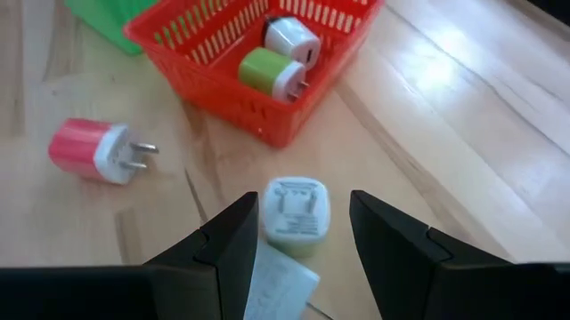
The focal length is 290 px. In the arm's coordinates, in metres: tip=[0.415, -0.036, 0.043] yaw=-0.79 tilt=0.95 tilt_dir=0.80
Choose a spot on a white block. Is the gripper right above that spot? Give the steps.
White block: at (280, 280)
Where the gripper would land: (310, 231)
Gap right in the picture ≈ -0.013 m
Gap up in the picture ≈ -0.019 m
Picture right, in the arm's axes = (cos(yaw), sin(yaw)) = (cos(-0.79), sin(-0.79)) = (0.704, -0.710)
Picture up, in the arm's axes = (-sin(yaw), cos(yaw)) = (0.710, 0.704)
Move = gap right × picture right + gap up × picture up = -0.013 × (0.704, -0.710) + (-0.019) × (0.710, 0.704) = (-0.023, -0.004) m
Goal = tip + move = (0.415, -0.036) + (-0.023, -0.004) = (0.392, -0.040) m
Length of the move = √((-0.023)² + (-0.004)²) = 0.023 m
Lined up (within 0.02 m)? 0.023 ≥ 0.02, so no
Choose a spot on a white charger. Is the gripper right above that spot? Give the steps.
White charger: at (291, 37)
Where the gripper would land: (310, 231)
Gap right in the picture ≈ -0.006 m
Gap up in the picture ≈ 0.131 m
Picture right, in the arm's axes = (cos(yaw), sin(yaw)) = (cos(-0.79), sin(-0.79)) = (0.704, -0.710)
Picture up, in the arm's axes = (-sin(yaw), cos(yaw)) = (0.710, 0.704)
Move = gap right × picture right + gap up × picture up = -0.006 × (0.704, -0.710) + 0.131 × (0.710, 0.704) = (0.089, 0.096) m
Goal = tip + move = (0.415, -0.036) + (0.089, 0.096) = (0.504, 0.060) m
Length of the move = √(0.089² + 0.096²) = 0.131 m
Lined up (within 0.02 m)? 0.131 ≥ 0.02, so no
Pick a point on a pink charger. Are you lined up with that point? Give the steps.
Pink charger: at (93, 148)
Where the gripper would land: (310, 231)
Gap right in the picture ≈ -0.111 m
Gap up in the picture ≈ 0.043 m
Picture right, in the arm's axes = (cos(yaw), sin(yaw)) = (cos(-0.79), sin(-0.79)) = (0.704, -0.710)
Picture up, in the arm's axes = (-sin(yaw), cos(yaw)) = (0.710, 0.704)
Move = gap right × picture right + gap up × picture up = -0.111 × (0.704, -0.710) + 0.043 × (0.710, 0.704) = (-0.048, 0.109) m
Goal = tip + move = (0.415, -0.036) + (-0.048, 0.109) = (0.367, 0.073) m
Length of the move = √((-0.048)² + 0.109²) = 0.119 m
Lined up (within 0.02 m)? 0.119 ≥ 0.02, so no
